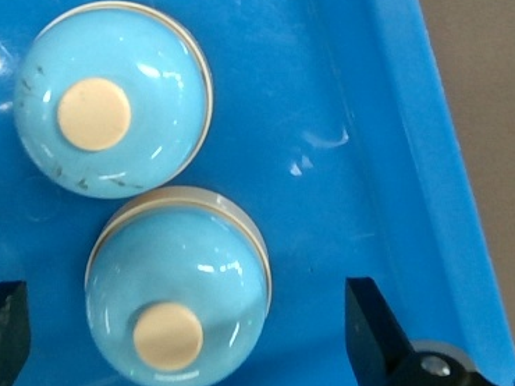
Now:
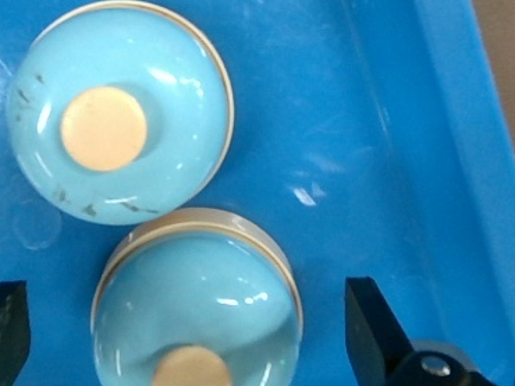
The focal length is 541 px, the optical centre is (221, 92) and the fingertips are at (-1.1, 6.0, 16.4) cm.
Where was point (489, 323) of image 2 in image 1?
[438, 299]
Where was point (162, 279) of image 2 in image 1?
[146, 246]
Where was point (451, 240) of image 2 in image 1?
[405, 220]
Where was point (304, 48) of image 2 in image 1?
[277, 45]
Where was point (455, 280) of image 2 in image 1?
[410, 257]
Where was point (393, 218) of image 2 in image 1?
[356, 200]
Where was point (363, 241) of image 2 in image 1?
[330, 220]
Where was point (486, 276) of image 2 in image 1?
[433, 254]
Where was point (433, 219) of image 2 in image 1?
[391, 201]
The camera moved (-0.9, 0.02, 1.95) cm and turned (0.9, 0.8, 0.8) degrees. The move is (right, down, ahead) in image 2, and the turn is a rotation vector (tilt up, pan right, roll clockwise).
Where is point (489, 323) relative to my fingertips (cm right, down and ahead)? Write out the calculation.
Same point in image 1: (438, 299)
Lens distortion: small
Without the rotation = (438, 299) rotated by (-0.9, -0.8, -0.8) degrees = (433, 305)
Parallax in x = 433 - 489 = -56 px
Pixels from centre = 433 - 221 = 212 px
Depth = (focal length * move right - pixels from centre * move ahead) / parallax = (541 * (-0.9) - 212 * 1.95) / (-56) = (-486.9 - 413.4) / (-56) = -900.3 / (-56) = 16.1 cm
Right of the camera: about 8.1 cm
Down from the camera: about 7.0 cm
Offset = (right, down, depth) - fingertips = (8.1, 7.0, 16.1) - (-1.1, 6.0, 16.4) = (9.2, 1.0, -0.3) cm
Between the fingers? no
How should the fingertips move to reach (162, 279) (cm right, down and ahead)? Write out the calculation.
Same point in image 1: (146, 246)
Lens distortion: small
Without the rotation = (146, 246) rotated by (-0.9, -0.8, -0.8) degrees = (140, 257)
Parallax in x = 140 - 162 = -22 px
Pixels from centre = 140 - 221 = -81 px
Depth = (focal length * move right - pixels from centre * move ahead) / parallax = (541 * (-0.9) - (-81) * 1.95) / (-22) = (-486.9 - (-157.95)) / (-22) = -328.95 / (-22) = 15.0 cm
Right of the camera = (x - centre x) * depth / focal length = (162 - 221) * 15.0 / 541 = -1.6 cm
Down from the camera = (y - centre y) * depth / focal length = (279 - 92) * 15.0 / 541 = 5.2 cm
Offset = (right, down, depth) - fingertips = (-1.6, 5.2, 15.0) - (-1.1, 6.0, 16.4) = (-0.5, -0.8, -1.4) cm
Between the fingers? yes
